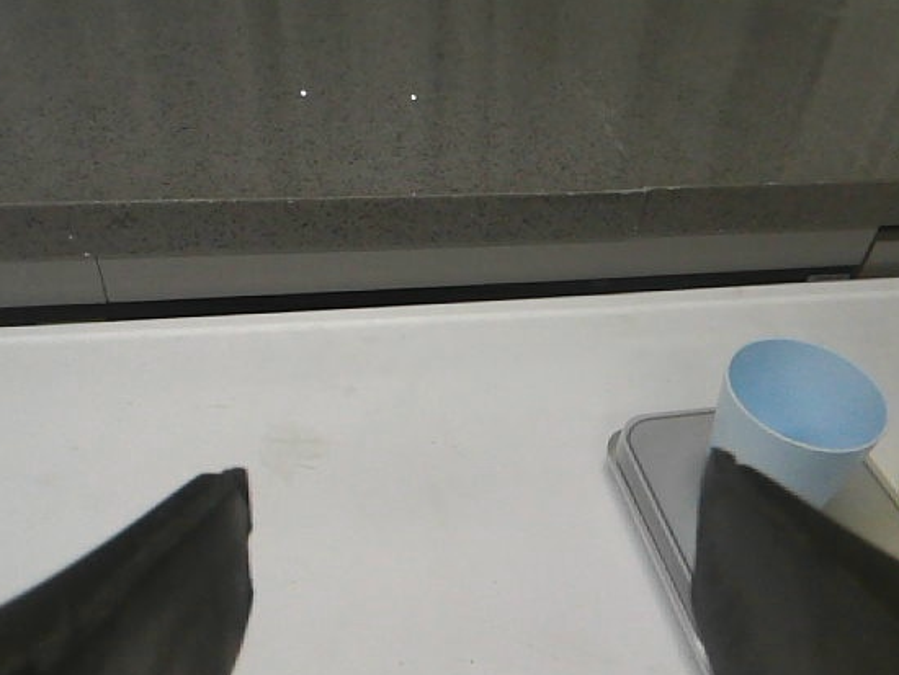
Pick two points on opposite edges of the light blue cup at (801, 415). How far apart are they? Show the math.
Physical span ≈ 7.0 cm
Opposite edges: (726, 372), (865, 452)
Span in pixels = √((865 − 726)² + (452 − 372)²) = 160 px
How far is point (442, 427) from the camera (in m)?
0.509
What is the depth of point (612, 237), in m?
0.582
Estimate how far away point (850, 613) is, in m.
0.078
